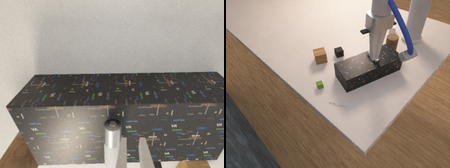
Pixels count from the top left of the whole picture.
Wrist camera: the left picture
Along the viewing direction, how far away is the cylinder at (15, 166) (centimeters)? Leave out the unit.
19.3
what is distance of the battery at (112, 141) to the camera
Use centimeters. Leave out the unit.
15.1
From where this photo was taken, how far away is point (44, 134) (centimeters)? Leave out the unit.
17.5
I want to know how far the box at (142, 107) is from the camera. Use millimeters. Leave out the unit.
152
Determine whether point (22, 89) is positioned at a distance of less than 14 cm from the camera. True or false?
False
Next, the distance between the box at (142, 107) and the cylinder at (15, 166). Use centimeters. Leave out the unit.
17.1
